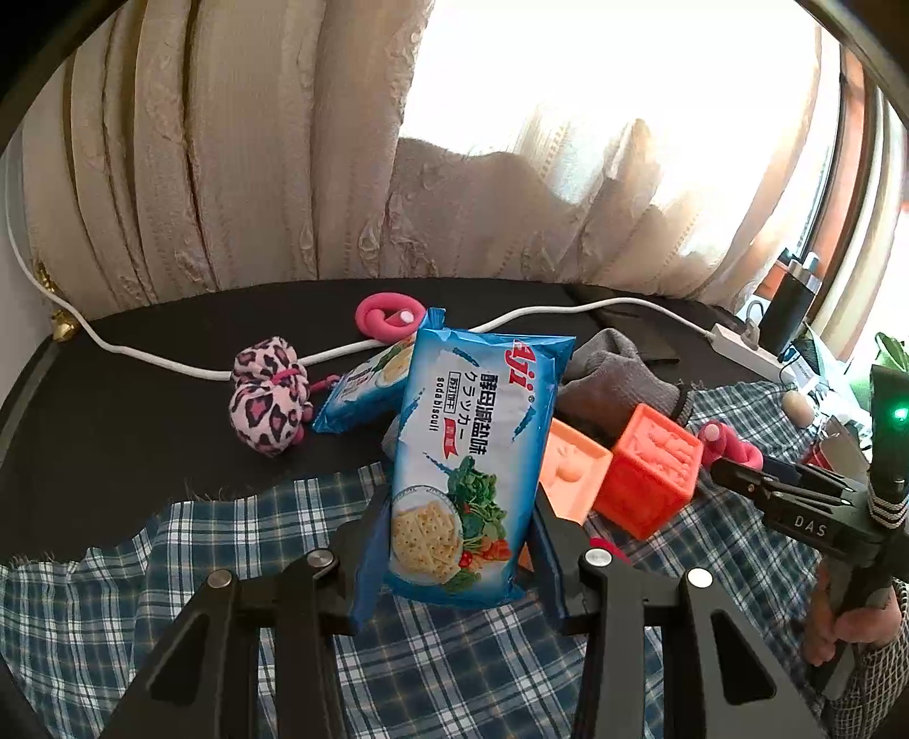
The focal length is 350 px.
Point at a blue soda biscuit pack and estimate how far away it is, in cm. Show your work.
Position in the image: (472, 449)
Opposite edges: (396, 449), (538, 477)
Apparent span = sqrt((538 - 396)^2 + (477 - 449)^2) = 145 px
Actual span: about 4.4 cm
Depth = focal length * actual span / apparent span = 350 * 4.4 / 145 = 10.6 cm
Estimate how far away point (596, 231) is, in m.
0.39
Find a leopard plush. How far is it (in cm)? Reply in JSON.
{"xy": [267, 398], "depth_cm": 17.5}
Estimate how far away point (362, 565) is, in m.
0.07
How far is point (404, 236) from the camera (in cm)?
34.3
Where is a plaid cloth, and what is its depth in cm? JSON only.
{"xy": [228, 546], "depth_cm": 14.0}
